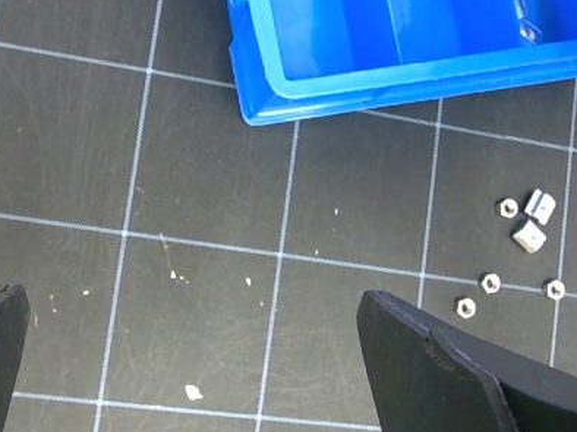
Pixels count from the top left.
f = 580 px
Q1. Nudging the hex nut at pixel x=507, y=208 so it sits nearer the image's vertical centre line means moving it which way, right or left?
A1. left

Q2. Should a stitched panorama frame go on the right or left edge to reveal more space on the side of the gripper opposite the hex nut at pixel x=507, y=208?
A2. left

